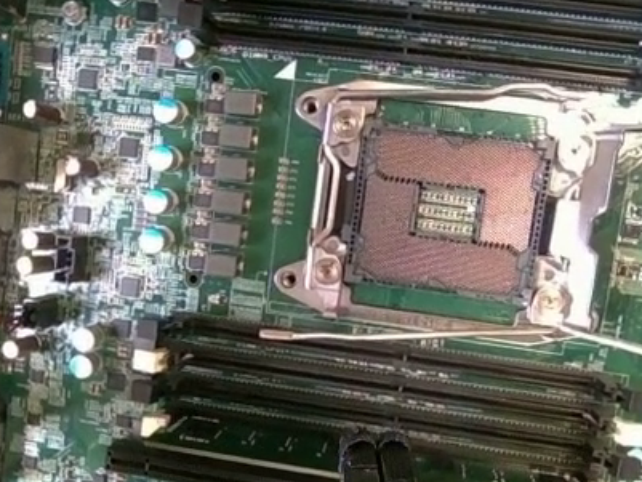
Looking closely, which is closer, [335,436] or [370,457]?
[370,457]

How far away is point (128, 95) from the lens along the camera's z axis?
8.28 inches

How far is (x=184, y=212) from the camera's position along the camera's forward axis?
209mm

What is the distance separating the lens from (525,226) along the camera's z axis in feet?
0.64

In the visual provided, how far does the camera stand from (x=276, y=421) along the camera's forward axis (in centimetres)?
20.4

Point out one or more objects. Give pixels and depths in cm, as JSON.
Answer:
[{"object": "thin green strip", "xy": [285, 439], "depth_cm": 19.4}, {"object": "open CPU socket", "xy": [444, 205], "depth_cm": 19.9}]

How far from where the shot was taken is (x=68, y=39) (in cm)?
21.2

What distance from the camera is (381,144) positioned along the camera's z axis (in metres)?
0.20

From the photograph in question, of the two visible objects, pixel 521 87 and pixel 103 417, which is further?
pixel 103 417

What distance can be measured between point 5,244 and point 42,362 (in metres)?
0.04

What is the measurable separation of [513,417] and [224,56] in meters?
0.15

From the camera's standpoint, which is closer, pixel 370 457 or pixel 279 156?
pixel 370 457

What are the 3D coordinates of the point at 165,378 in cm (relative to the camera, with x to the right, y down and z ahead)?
(-5.0, 4.4, 20.0)

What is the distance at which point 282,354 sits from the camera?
206mm

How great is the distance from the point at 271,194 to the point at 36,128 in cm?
8.3

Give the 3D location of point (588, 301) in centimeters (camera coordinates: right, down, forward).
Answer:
(7.8, 1.8, 18.1)

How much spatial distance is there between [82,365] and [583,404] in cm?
16.2

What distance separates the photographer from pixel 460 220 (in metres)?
0.20
